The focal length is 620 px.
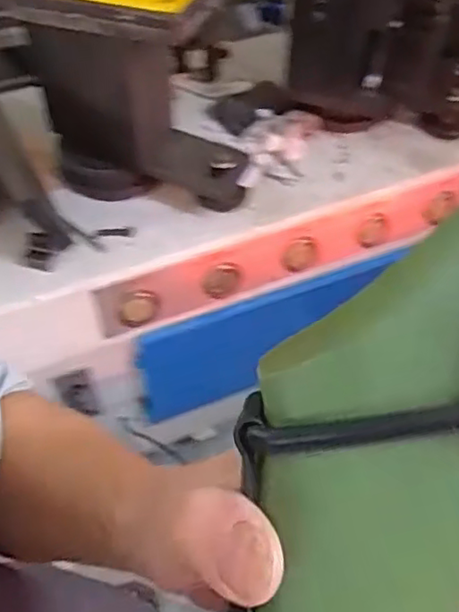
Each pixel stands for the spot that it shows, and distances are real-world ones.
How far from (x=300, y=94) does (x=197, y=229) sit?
1.005 ft

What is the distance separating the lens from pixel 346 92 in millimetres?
996

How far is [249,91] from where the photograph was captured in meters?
1.084

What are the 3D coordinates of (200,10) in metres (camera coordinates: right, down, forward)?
(-0.036, -0.361, 0.709)

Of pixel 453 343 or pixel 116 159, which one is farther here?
pixel 116 159

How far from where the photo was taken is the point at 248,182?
0.980 meters

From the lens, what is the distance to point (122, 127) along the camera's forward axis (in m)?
0.970

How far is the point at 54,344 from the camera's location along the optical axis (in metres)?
0.964

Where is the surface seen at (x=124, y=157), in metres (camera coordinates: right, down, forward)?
(-0.176, -0.251, 1.014)

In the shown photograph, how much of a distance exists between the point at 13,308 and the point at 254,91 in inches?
21.79

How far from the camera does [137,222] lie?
977 mm

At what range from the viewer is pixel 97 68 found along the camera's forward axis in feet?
2.903

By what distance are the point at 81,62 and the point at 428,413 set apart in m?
0.860

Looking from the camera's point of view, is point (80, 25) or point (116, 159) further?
point (116, 159)

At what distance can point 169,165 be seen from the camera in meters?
0.999

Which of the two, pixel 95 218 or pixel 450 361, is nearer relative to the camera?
pixel 450 361

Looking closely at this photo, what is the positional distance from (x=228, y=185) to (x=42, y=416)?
61.7cm

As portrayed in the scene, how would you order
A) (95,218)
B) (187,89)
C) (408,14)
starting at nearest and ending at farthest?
(408,14)
(95,218)
(187,89)

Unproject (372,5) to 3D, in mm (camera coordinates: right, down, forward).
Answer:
(211, -441, 851)

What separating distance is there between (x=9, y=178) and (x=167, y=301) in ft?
0.982

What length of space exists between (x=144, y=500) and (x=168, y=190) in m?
0.779

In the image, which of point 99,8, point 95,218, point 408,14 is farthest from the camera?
point 95,218

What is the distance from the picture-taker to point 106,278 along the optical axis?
936mm
